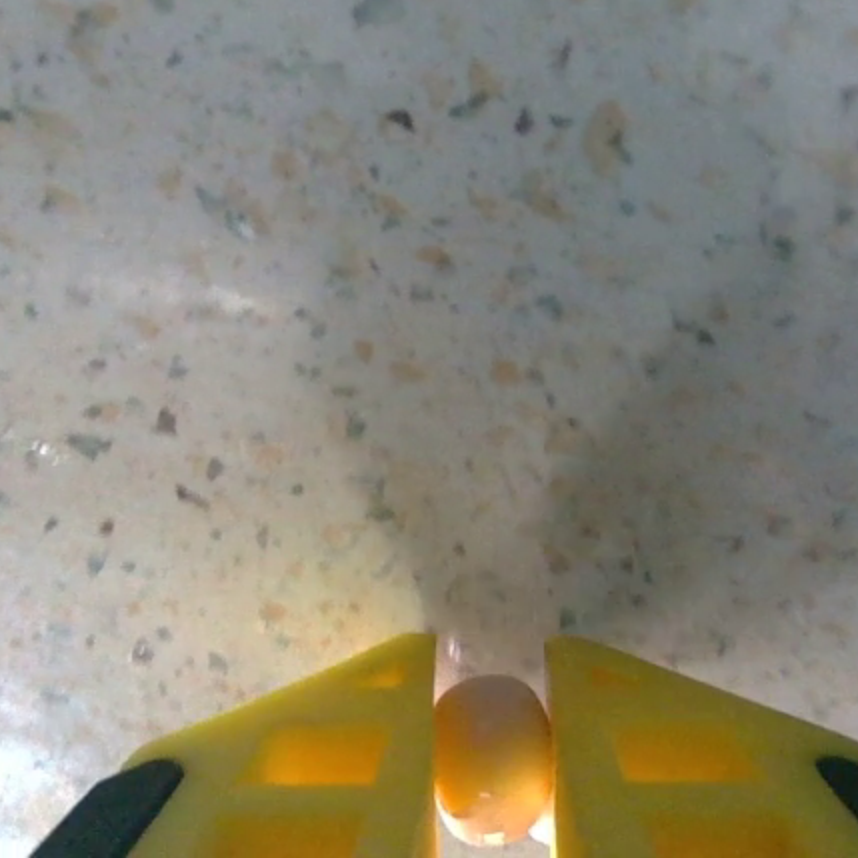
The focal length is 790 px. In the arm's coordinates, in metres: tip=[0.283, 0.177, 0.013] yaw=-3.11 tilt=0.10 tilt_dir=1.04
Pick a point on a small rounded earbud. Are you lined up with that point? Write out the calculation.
Small rounded earbud: pixel (493, 755)
Spot straight below the gripper: (494, 676)
Error right in the image ≈ 0.001 m
Error up in the image ≈ 0.002 m
Image right, in the arm's axes = (cos(yaw), sin(yaw)) = (cos(-3.11), sin(-3.11)) = (-1.000, -0.032)
Image up, in the arm's axes = (-sin(yaw), cos(yaw)) = (0.032, -1.000)
Move = error right · image right + error up · image up = 0.001 · (-1.000, -0.032) + 0.002 · (0.032, -1.000) = (-0.001, -0.002) m
New position = tip + move = (0.283, 0.177) + (-0.001, -0.002) = (0.282, 0.175) m
Distance to move = √((-0.001)² + (-0.002)²) = 0.002 m
Lined up (within 0.02 m)? 0.002 < 0.02, so yes
